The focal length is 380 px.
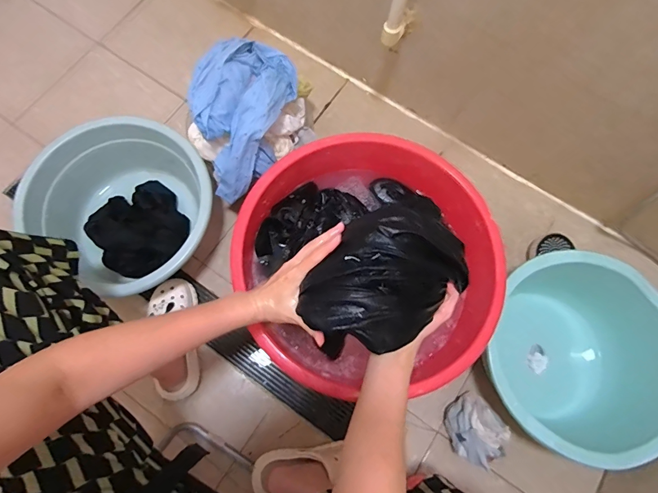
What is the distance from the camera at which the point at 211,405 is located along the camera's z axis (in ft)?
2.67

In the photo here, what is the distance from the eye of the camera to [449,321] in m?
0.81

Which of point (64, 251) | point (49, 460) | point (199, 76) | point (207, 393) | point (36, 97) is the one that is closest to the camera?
point (49, 460)

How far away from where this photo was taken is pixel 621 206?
0.89 metres

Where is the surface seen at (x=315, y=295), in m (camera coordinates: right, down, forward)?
(-0.017, 0.059, 0.456)

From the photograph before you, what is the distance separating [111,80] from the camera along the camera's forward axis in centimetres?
99.9

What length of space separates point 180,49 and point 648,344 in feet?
4.28

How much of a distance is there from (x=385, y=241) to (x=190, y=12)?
1030mm

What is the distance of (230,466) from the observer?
0.78 m

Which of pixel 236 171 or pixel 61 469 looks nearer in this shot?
pixel 61 469

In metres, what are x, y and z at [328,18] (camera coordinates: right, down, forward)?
(-0.005, -0.558, 0.940)

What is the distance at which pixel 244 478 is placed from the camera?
2.543 feet

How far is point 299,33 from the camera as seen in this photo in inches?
41.54

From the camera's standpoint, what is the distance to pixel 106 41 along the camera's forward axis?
3.391 ft

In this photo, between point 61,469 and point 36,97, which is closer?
point 61,469

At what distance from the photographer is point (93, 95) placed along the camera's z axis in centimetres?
98.6

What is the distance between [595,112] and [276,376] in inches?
32.49

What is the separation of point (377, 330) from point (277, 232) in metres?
0.42

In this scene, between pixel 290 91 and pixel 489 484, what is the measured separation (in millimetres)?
900

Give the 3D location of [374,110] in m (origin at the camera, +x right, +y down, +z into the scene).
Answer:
(0.120, -0.368, 1.046)

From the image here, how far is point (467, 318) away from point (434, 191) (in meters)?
0.27

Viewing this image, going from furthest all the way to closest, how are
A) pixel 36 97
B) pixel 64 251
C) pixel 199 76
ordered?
pixel 36 97 > pixel 199 76 > pixel 64 251

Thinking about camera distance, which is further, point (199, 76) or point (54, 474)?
point (199, 76)
